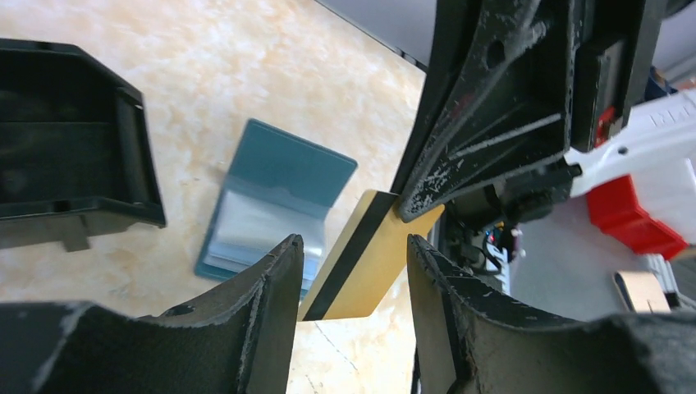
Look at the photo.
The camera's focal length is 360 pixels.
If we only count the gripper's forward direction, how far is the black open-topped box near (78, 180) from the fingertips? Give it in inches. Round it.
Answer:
4 in ahead.
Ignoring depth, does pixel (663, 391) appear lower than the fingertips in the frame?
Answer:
Yes.
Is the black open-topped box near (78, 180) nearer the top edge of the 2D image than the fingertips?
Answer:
Yes.
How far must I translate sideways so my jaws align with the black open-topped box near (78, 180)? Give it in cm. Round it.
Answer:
21 cm to the left.
